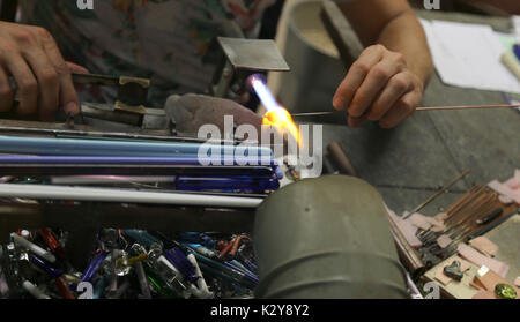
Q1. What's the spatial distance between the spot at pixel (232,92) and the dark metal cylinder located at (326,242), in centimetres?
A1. Around 30.0 centimetres, point to point.

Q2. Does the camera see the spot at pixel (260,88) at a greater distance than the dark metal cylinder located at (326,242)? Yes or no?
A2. Yes.

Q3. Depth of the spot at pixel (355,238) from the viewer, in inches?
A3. Around 22.3 inches.

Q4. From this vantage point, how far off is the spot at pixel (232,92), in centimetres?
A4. That's 81.0 centimetres.

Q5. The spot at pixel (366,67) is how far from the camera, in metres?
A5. I'd estimate 0.796 metres.

